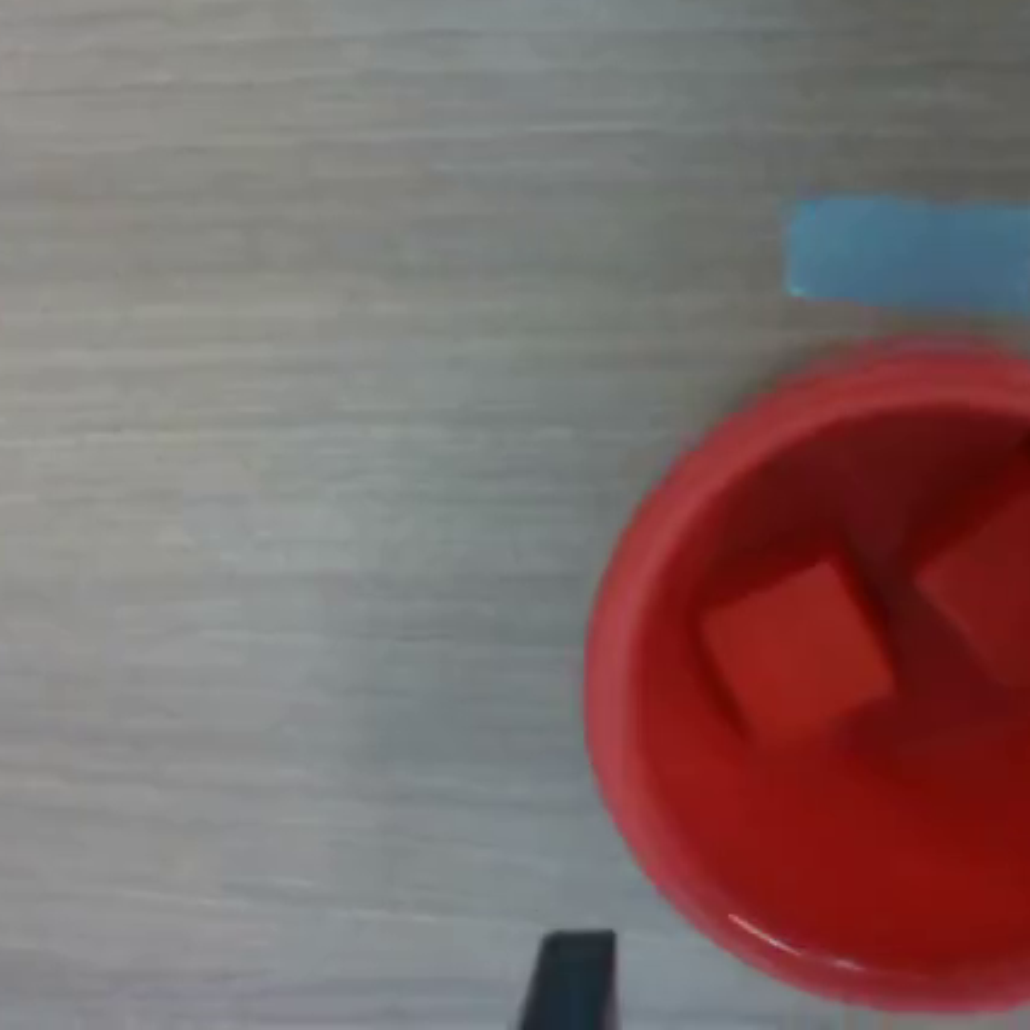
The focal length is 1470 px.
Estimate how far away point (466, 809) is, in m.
0.290
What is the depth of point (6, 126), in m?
0.261
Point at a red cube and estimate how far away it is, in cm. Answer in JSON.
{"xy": [799, 657], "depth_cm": 24.5}
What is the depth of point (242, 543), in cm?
27.9
